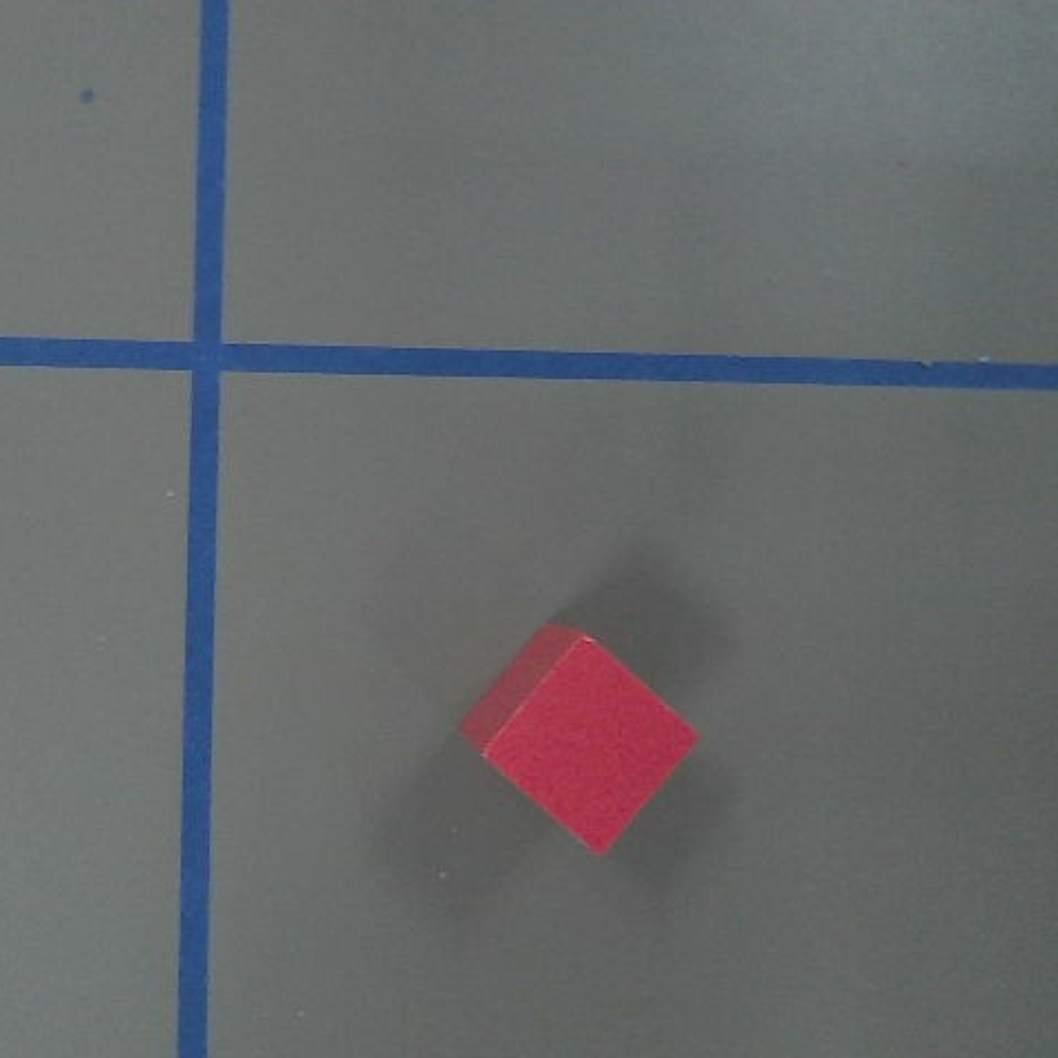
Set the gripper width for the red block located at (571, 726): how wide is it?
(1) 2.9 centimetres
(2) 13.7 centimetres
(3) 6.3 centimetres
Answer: (3) 6.3 centimetres
